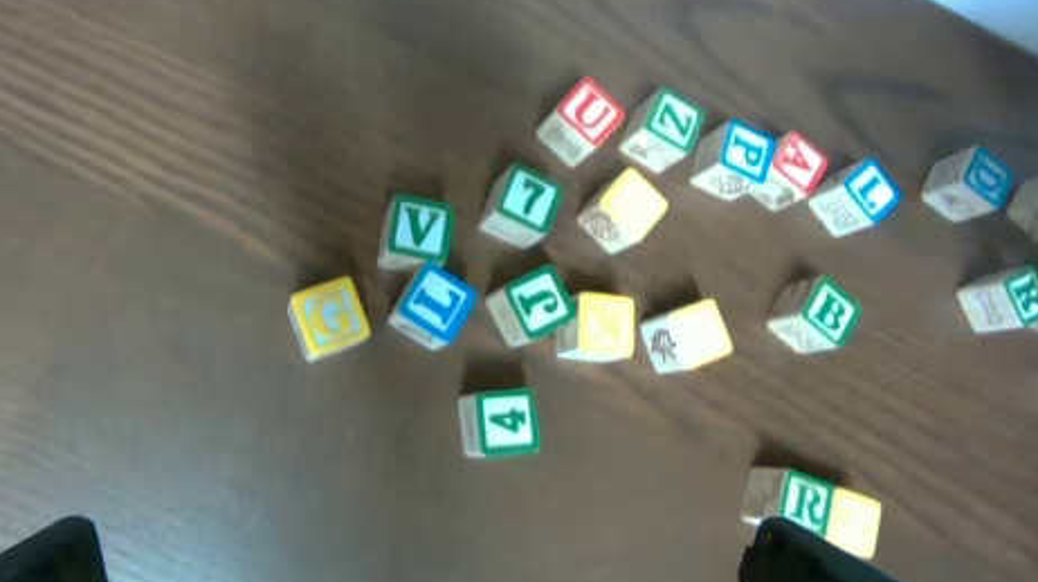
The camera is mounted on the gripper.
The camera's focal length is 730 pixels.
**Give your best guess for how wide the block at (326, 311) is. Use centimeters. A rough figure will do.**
Close to 3 cm.

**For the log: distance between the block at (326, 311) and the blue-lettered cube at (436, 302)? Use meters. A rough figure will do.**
It comes to 0.05 m.

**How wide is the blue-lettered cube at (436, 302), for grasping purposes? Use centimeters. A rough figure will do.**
I'd estimate 3 cm.

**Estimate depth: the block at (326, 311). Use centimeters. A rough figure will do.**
Looks like 34 cm.

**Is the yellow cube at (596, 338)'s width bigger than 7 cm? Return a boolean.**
false

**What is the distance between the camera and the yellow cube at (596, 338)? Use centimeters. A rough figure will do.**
The camera is 37 cm from the yellow cube at (596, 338).

